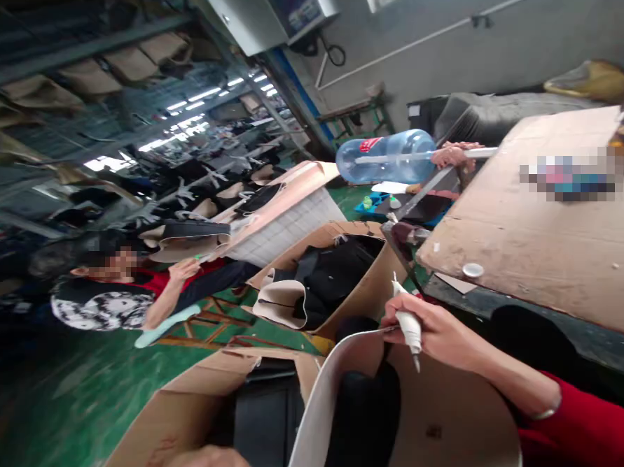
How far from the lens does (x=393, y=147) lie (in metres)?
0.71

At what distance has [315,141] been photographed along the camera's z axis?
2.42 m

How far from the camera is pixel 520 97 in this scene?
30.77 inches

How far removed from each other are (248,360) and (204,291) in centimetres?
58.6

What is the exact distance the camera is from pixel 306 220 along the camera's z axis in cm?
129.9

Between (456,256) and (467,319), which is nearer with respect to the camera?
(456,256)

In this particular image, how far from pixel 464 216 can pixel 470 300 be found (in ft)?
1.94

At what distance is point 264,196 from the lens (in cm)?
142.4

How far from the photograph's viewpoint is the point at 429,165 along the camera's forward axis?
2.437ft

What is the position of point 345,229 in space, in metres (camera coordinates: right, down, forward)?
(0.186, -0.034, 1.179)

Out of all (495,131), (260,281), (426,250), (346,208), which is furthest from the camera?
(346,208)

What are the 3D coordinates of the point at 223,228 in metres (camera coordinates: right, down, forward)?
(-0.435, -0.038, 1.221)

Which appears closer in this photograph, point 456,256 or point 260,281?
point 456,256

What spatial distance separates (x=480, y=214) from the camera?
16.22 inches

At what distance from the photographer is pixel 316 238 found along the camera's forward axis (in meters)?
1.24

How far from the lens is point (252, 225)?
1.17m

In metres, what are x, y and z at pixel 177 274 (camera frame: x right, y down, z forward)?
(-0.509, 0.207, 0.970)

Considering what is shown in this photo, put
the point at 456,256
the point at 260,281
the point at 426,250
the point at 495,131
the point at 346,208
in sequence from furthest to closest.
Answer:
the point at 346,208, the point at 260,281, the point at 495,131, the point at 426,250, the point at 456,256

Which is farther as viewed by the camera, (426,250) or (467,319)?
(467,319)

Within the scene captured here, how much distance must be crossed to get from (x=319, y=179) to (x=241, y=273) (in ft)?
2.66

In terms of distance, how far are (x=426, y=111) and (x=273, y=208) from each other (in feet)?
4.54

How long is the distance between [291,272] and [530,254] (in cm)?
100.1

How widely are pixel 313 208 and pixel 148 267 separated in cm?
126.1
